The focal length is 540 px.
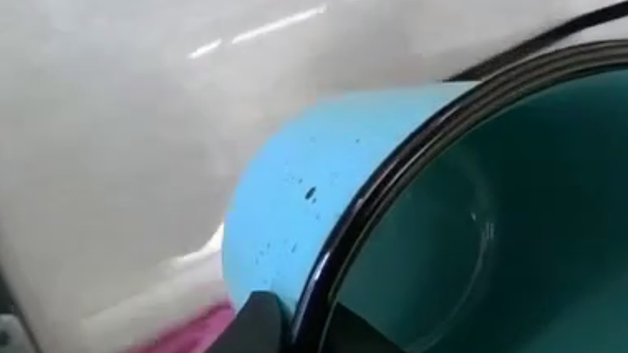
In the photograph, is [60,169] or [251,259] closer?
[251,259]

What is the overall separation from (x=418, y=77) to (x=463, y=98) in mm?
299

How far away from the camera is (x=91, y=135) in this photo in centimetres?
28.3

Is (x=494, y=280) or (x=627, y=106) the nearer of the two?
(x=627, y=106)

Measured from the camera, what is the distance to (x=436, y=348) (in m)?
0.17

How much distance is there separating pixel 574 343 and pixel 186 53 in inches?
9.52

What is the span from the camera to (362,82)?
35.9 centimetres

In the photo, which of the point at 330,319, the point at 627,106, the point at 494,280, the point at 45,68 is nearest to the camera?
the point at 330,319

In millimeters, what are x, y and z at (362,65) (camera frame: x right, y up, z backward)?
(29, 71, -359)

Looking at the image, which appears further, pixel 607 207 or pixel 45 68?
pixel 45 68

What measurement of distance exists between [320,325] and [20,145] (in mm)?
242

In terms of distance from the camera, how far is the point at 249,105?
12.78 inches

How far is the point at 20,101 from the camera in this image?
0.27 metres

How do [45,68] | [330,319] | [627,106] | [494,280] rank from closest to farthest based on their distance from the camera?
[330,319] → [627,106] → [494,280] → [45,68]

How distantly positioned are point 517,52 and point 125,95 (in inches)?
11.01

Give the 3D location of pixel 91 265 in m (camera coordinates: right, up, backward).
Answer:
(-0.123, -0.049, -0.281)

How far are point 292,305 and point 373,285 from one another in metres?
0.07

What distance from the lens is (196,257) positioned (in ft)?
1.01

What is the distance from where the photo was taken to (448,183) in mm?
170

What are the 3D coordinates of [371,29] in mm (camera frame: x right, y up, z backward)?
(36, 94, -363)

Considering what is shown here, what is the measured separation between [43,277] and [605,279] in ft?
0.83

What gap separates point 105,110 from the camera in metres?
0.29

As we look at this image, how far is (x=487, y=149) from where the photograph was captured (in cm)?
16.3
